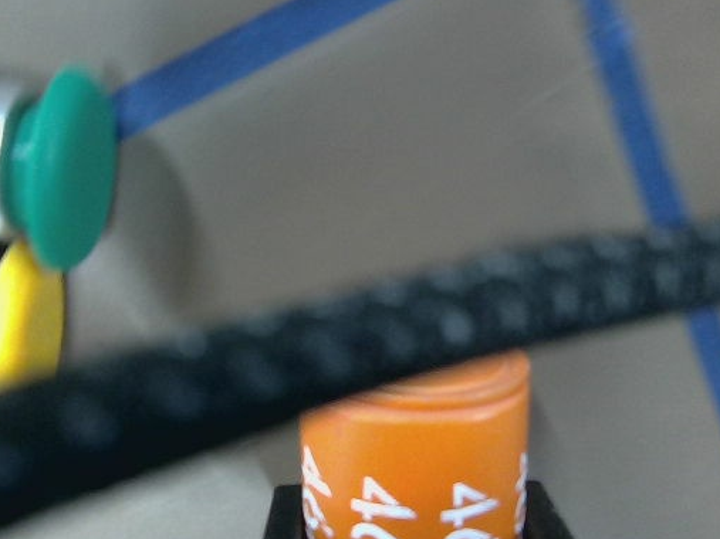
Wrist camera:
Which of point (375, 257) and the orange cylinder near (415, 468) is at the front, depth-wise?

orange cylinder near (415, 468)

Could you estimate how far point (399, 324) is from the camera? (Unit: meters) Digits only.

0.153

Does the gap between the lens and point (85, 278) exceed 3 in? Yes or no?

yes

